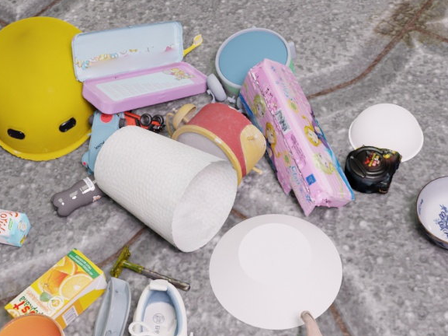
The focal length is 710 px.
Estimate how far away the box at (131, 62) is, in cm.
111.9
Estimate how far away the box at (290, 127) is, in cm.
101.5
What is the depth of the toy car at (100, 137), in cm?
106.0
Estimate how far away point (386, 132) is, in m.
1.042
